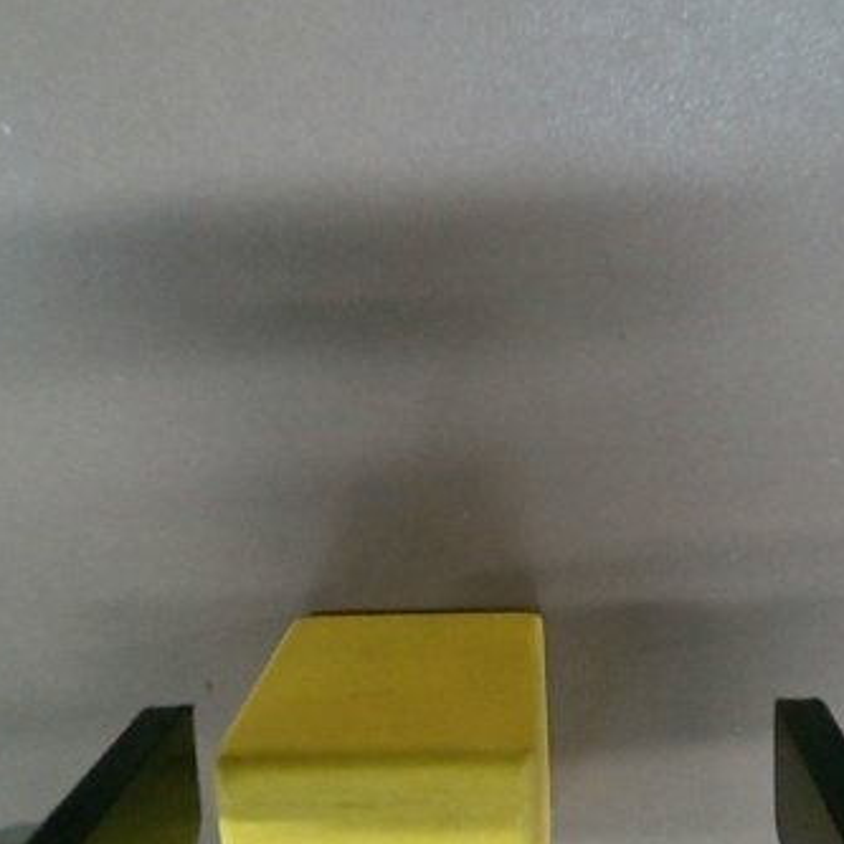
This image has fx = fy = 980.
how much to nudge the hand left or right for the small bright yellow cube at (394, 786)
1.3 cm left
